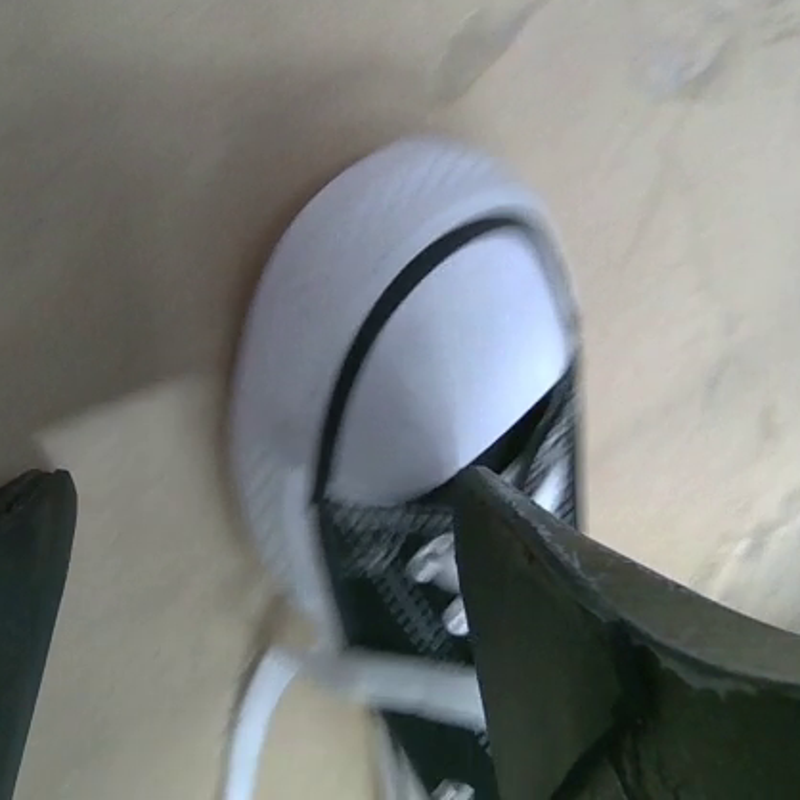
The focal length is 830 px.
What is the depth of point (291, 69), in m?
0.155
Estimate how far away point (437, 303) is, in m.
0.147
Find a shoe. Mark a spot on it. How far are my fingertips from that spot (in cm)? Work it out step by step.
Where the fingertips would meet: at (260, 488), depth ≈ 14.8 cm
Shoe: at (406, 370), depth ≈ 14.8 cm
Forward = object depth - fingertip depth = 14.8 - 14.8 = 0.0 cm
Right of the fingertips ≈ 2.6 cm
Down from the fingertips ≈ -2.1 cm
Total distance = sqrt(forward^2 + right^2 + down^2) = sqrt(0.0^2 + 2.6^2 + (-2.1)^2) = 3.3 cm
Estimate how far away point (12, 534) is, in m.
0.115
